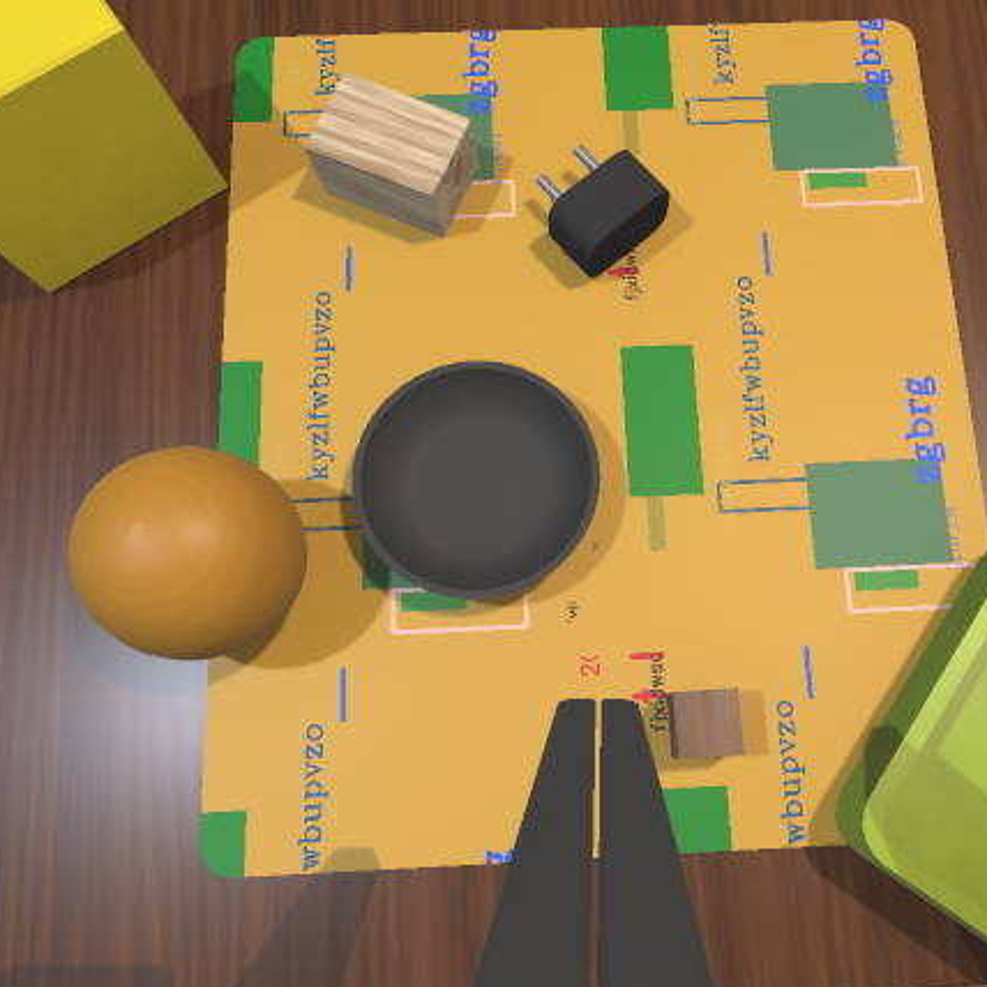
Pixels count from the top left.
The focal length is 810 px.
left or right from the gripper to the bowl located at (476, 480): left
fingertips → the charger located at (605, 211) (centimetres): 22.3
the block located at (393, 155) vertical displacement from gripper boresight, wrist camera (centimetres; positive means up): +7.8
the cube located at (704, 722) position wrt fingertips (centimetres; positive means left and up and forward): [-3.3, -8.5, +10.9]
claw alignment to the block located at (28, 125) (centimetres; positive means left and up): [+17.9, +8.6]
distance from fingertips to the ball located at (187, 554) (centimetres): 15.3
point (44, 662) separation from fingertips (centimetres): 24.9
